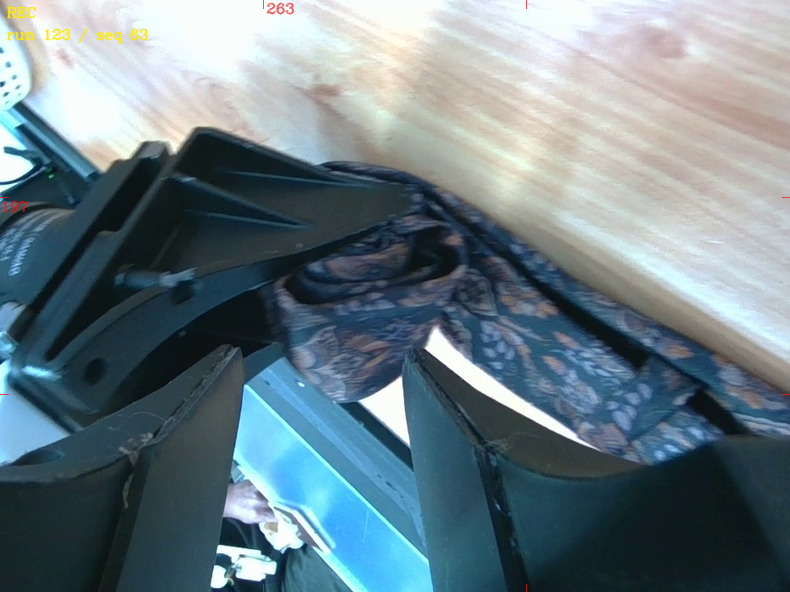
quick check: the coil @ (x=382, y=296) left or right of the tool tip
right

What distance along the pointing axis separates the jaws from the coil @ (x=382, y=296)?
roughly 0.026 m

